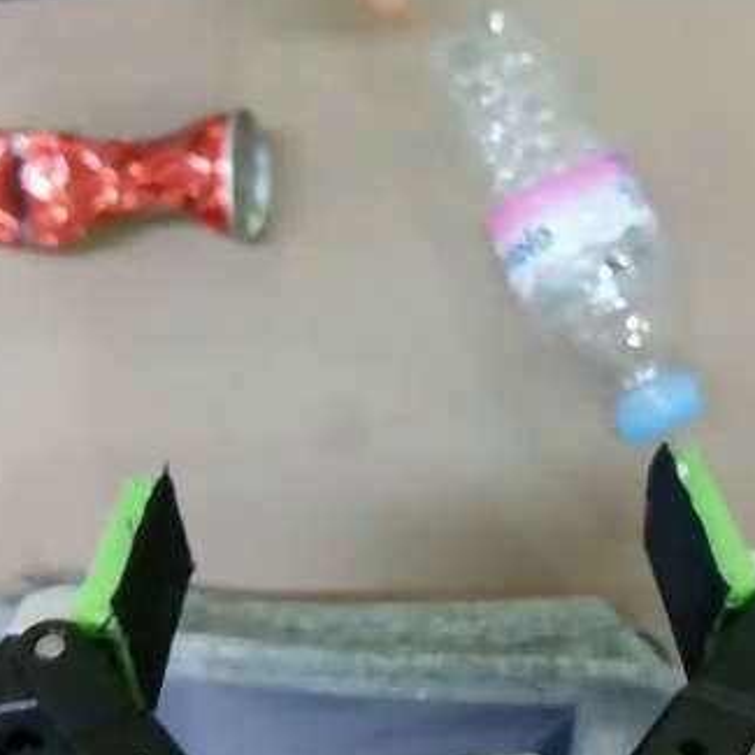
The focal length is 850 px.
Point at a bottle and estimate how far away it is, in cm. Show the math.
Location: (574, 235)
Opposite edges: (501, 264), (640, 189)
Apparent size = √((640 − 501)² + (264 − 189)²) = 158 px
Actual size ≈ 5.6 cm
Depth = focal length × actual size / apparent size = 850 × 5.6 / 158 = 30.1 cm
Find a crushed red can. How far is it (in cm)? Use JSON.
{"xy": [38, 189], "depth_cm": 32.4}
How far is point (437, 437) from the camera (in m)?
0.325
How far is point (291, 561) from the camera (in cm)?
32.0
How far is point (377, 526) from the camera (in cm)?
31.9
